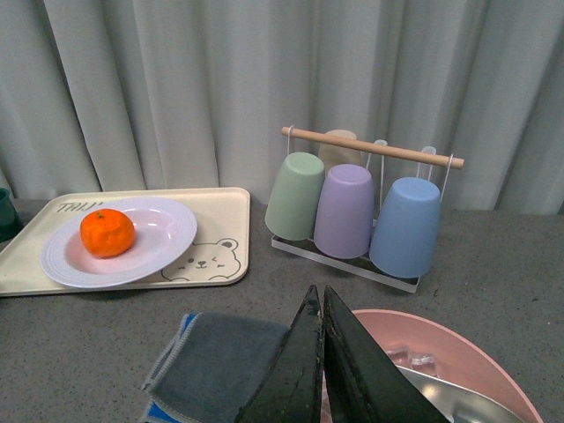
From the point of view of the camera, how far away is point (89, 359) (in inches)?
15.46

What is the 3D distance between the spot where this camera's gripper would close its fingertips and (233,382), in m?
0.292

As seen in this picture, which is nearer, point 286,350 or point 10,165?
point 286,350

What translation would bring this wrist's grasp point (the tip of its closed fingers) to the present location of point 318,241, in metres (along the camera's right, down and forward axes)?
(0.040, 0.012, 0.367)

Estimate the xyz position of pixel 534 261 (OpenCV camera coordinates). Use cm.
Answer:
(39.0, 7.0, 53.8)

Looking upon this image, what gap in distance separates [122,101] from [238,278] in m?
0.369

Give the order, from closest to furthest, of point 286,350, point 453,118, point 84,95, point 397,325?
point 286,350 < point 397,325 < point 84,95 < point 453,118

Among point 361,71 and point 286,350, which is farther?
point 361,71

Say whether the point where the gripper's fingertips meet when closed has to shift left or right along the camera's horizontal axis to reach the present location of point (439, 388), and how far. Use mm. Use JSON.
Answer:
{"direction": "right", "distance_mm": 112}

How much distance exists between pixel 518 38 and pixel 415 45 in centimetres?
14.8

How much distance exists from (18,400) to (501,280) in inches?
23.98

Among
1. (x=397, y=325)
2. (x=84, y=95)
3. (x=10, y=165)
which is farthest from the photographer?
(x=10, y=165)

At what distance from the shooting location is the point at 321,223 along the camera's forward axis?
0.452m

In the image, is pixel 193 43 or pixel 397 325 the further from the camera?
pixel 193 43

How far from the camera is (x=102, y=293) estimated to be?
48.0 cm

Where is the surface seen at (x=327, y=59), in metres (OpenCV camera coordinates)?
(0.074, -0.258, 0.577)

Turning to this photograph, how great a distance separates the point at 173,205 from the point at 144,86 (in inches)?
8.05

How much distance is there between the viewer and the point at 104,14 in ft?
1.735

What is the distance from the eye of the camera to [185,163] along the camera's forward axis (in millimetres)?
661

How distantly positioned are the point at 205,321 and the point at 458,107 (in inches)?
21.76

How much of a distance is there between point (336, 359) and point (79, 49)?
610 mm

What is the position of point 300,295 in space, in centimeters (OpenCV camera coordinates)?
(2.5, 10.8, 47.7)

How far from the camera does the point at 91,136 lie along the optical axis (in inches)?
23.66

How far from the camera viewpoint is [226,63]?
1.849ft

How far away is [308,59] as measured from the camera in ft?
1.853

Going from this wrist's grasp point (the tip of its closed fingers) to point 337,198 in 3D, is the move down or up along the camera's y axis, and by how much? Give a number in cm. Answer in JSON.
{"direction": "up", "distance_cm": 4.3}

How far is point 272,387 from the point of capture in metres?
0.064
